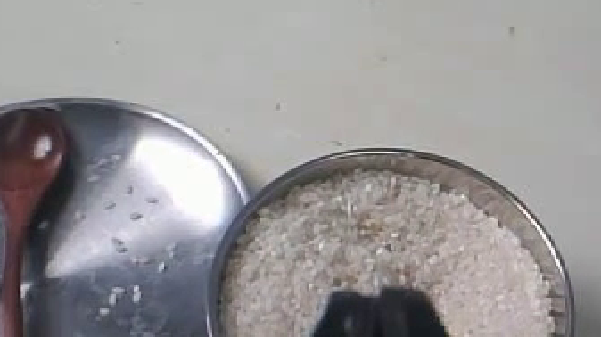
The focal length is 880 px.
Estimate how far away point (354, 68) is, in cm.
51.0
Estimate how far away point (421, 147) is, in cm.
47.0
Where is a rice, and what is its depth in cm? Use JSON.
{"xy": [364, 230], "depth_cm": 36.6}
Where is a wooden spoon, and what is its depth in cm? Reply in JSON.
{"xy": [24, 141], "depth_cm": 43.8}
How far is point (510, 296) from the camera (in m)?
0.346
